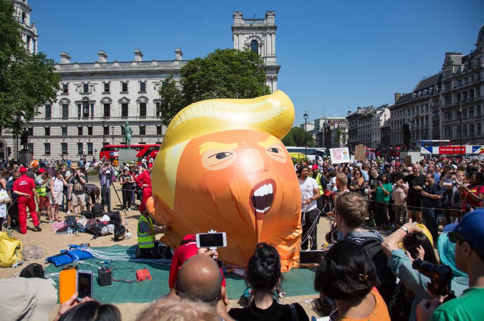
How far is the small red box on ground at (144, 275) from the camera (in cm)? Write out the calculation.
Opposite edges: (135, 276), (151, 276)
Real span ≈ 30.4 cm
Span in the image = 151 - 135 = 16 px
Focal length ≈ 330 px
Depth = focal length · real span / span in the image = 330 · 30.4 / 16 = 627.0 cm
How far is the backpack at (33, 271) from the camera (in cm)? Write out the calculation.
Opposite edges: (19, 274), (44, 275)
Real span ≈ 38.2 cm
Span in the image = √((44 - 19)² + (275 - 274)²) = 25 px
Depth = focal length · real span / span in the image = 330 · 38.2 / 25 = 504.2 cm
